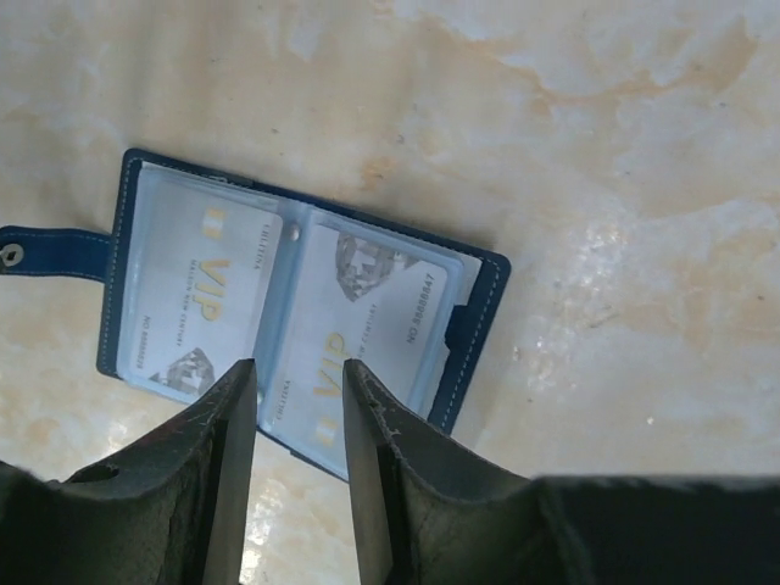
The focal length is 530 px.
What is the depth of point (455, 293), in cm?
19.0
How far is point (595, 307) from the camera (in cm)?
18.8
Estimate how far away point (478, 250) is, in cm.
19.1
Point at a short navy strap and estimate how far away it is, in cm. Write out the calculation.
Position in the image: (45, 250)
Edge pixels: (49, 275), (53, 229)
Size in the image = √((53 - 49)² + (275 - 229)²) = 46 px
True size ≈ 2.0 cm
Distance = focal length × true size / size in the image = 530 × 2.0 / 46 = 23.0 cm
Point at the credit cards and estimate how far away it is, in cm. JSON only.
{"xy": [200, 299], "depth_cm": 21.7}
